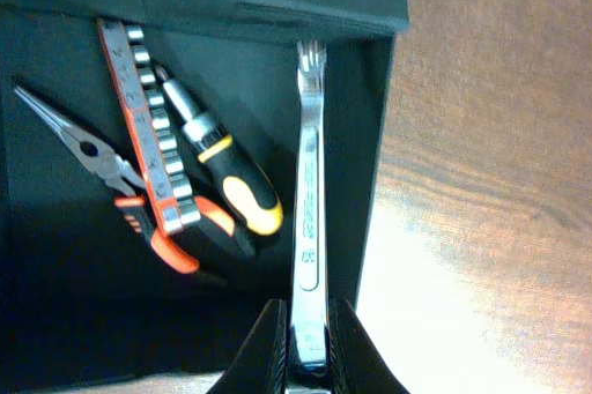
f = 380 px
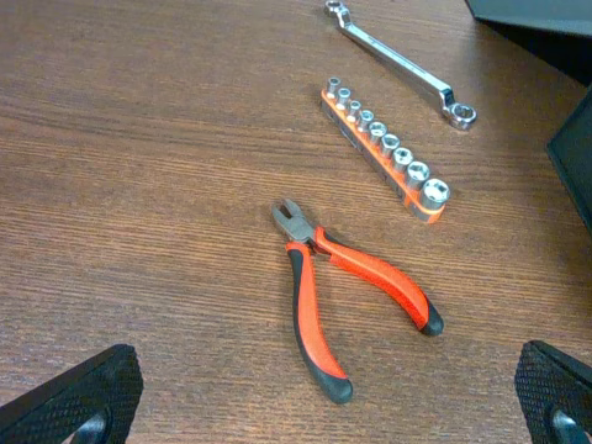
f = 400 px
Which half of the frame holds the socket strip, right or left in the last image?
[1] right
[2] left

[1] right

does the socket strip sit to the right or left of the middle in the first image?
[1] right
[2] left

[2] left

